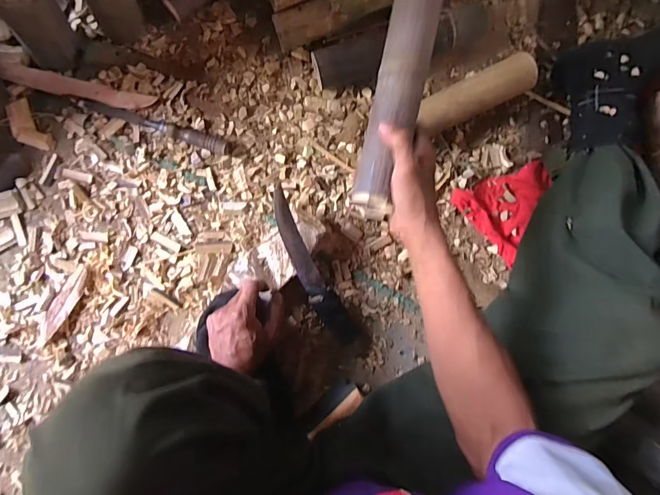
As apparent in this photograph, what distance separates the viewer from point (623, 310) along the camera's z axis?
1.512 feet

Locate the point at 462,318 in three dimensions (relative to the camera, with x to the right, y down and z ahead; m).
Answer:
(0.141, 0.075, 0.426)

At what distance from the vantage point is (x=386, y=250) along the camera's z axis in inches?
26.28

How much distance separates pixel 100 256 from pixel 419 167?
0.517 meters

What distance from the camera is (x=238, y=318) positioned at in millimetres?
512

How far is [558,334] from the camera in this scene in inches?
19.14

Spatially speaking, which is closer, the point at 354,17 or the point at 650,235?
the point at 650,235

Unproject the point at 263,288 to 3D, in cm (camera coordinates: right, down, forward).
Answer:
(-9.5, 5.8, 55.4)

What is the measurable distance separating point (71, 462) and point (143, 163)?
51.5 centimetres

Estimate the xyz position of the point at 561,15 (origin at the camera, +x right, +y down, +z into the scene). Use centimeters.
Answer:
(37.3, -37.4, 65.2)

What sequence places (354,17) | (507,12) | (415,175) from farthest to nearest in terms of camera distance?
1. (507,12)
2. (354,17)
3. (415,175)

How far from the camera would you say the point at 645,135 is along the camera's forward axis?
2.060 feet

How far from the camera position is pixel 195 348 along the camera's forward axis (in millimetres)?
588

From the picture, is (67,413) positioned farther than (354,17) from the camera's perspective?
No

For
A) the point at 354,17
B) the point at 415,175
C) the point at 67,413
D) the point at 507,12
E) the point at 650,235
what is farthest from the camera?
the point at 507,12

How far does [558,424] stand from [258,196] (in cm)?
50.5

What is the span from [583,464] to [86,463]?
0.383m

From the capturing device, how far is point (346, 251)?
2.169ft

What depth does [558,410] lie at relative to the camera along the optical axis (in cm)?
44.9

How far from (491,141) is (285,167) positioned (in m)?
0.344

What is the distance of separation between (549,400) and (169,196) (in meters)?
0.593

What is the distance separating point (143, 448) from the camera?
213mm
